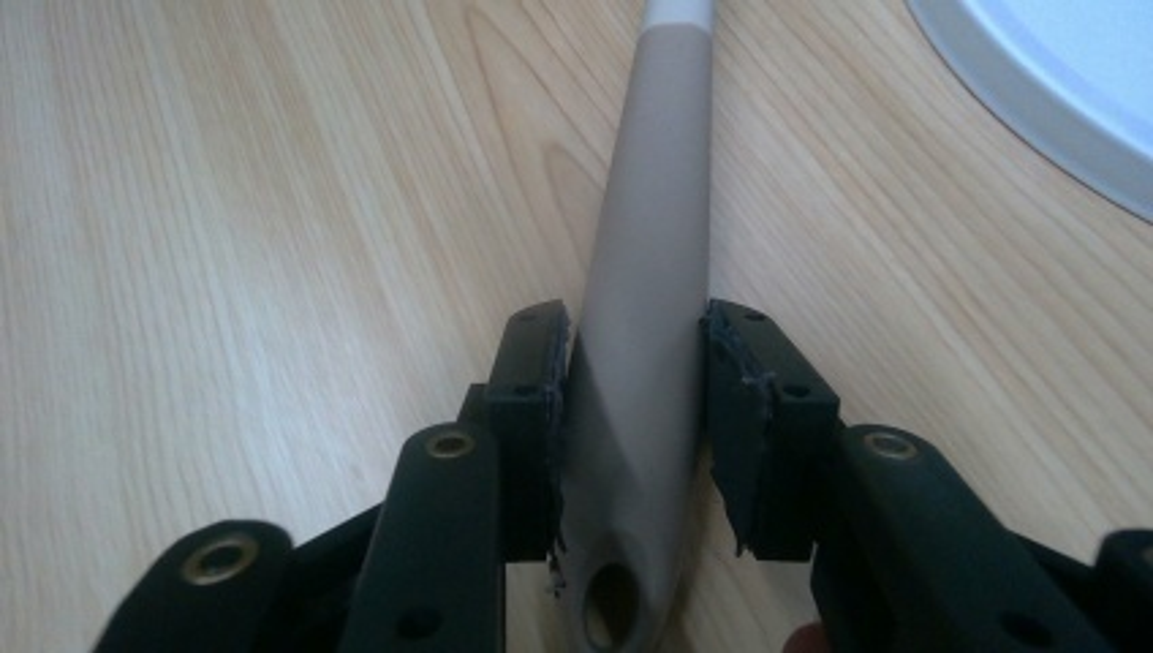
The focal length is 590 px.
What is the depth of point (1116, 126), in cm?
12.6
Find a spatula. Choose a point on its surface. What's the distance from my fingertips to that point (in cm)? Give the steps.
Where the fingertips would meet: at (622, 360), depth ≈ 11.2 cm
Spatula: at (651, 287), depth ≈ 9.2 cm
Forward = object depth − fingertip depth = 9.2 − 11.2 = -2.0 cm
Right of the fingertips ≈ 0.3 cm
Down from the fingertips ≈ -1.3 cm
Straight-line distance = √(forward² + right² + down²) = √((-2.0)² + 0.3² + (-1.3)²) = 2.4 cm
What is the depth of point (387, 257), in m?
0.123
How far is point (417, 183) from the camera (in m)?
0.130
